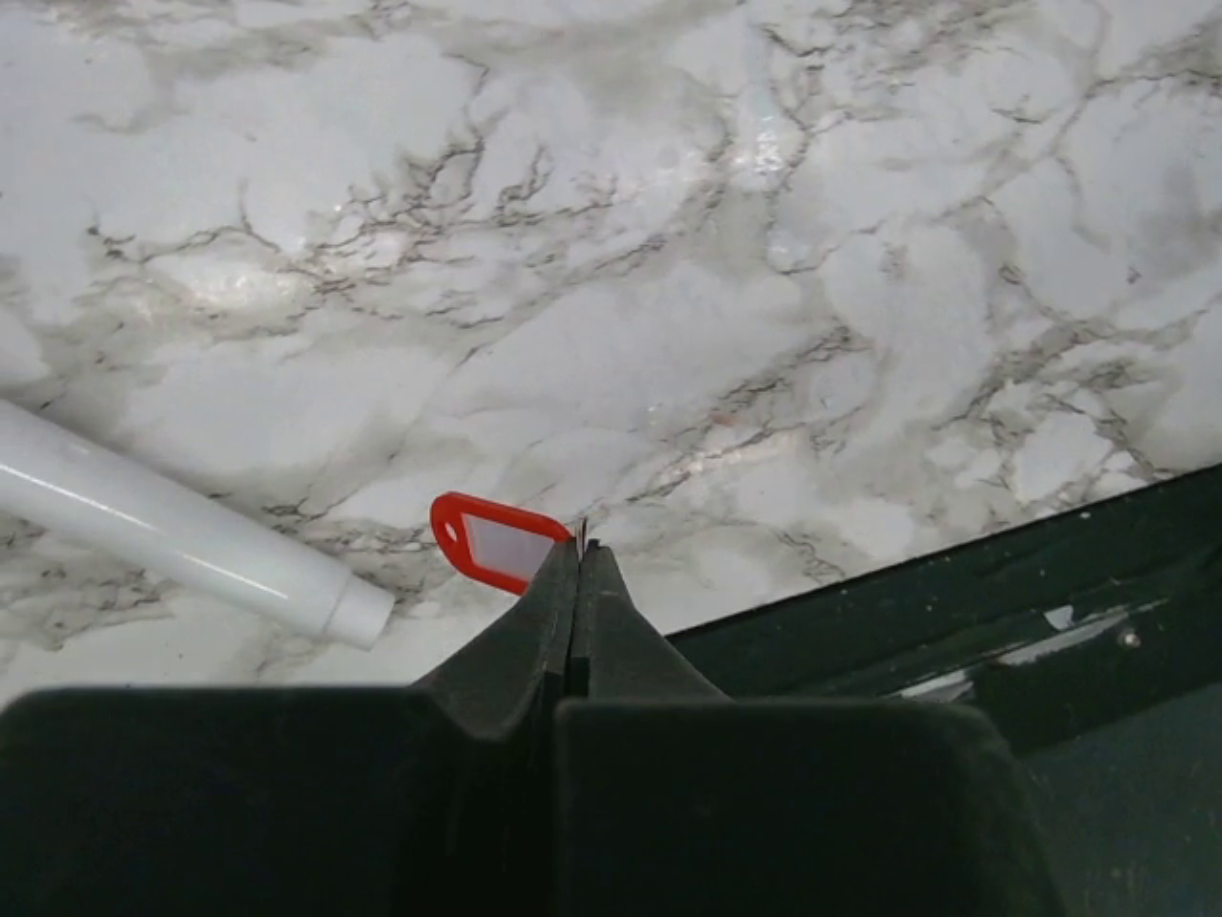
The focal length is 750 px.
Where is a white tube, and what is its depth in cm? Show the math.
Position in the image: (62, 482)
Opposite edges: (163, 573), (200, 498)
Apparent size = sqrt((200 - 163)**2 + (573 - 498)**2) = 84 px
True size ~ 3.0 cm
Distance from the camera = focal length * true size / apparent size = 750 * 3.0 / 84 = 26.8 cm
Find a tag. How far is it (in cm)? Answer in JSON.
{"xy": [493, 543], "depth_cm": 16.3}
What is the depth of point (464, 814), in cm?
5.0
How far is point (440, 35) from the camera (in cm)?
28.6
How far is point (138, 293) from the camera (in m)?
0.28
